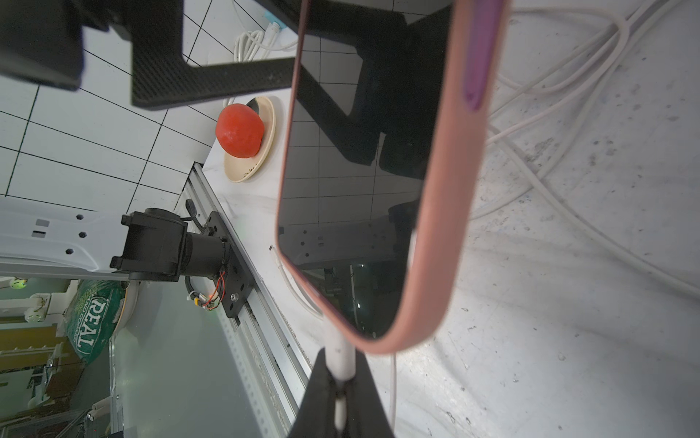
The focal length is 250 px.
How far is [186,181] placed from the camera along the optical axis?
2.057 ft

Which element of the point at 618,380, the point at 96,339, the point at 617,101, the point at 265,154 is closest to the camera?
the point at 618,380

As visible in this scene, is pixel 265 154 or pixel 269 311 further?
pixel 265 154

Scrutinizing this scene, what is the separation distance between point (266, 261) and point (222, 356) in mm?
154

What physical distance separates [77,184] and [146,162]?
0.420ft

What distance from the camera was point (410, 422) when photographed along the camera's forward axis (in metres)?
0.196

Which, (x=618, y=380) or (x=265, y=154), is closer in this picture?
(x=618, y=380)

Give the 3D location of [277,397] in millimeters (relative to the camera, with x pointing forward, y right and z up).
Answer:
(287, -73, -194)

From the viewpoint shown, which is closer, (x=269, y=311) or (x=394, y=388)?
(x=394, y=388)

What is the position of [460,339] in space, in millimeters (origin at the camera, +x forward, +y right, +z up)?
(186, 92, -85)

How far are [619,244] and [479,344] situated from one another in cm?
10.2

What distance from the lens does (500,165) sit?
0.195 m

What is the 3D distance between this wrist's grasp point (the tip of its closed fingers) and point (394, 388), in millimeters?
147

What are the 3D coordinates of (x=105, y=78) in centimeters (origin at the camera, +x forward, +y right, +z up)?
(45.6, -43.9, 24.6)

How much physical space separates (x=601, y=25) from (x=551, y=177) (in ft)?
0.352

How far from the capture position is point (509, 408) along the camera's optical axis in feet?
0.529

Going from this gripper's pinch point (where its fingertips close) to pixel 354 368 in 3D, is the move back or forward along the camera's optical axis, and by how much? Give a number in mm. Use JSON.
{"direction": "back", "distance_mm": 21}

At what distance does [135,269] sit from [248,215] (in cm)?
15.9

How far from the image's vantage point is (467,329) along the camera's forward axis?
0.185m

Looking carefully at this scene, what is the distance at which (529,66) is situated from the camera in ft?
0.645

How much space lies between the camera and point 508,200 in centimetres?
18.4

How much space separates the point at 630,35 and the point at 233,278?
0.465 m

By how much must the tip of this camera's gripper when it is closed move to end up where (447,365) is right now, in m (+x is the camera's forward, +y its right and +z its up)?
(0.093, 0.078, -0.053)

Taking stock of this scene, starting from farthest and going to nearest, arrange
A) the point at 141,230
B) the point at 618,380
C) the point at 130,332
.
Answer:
the point at 130,332, the point at 141,230, the point at 618,380

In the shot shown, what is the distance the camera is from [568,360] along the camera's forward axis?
14.9 cm

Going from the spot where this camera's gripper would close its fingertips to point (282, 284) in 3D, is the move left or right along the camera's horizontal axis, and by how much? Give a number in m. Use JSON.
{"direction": "left", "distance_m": 0.081}

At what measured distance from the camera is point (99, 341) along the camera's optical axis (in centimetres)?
59.7
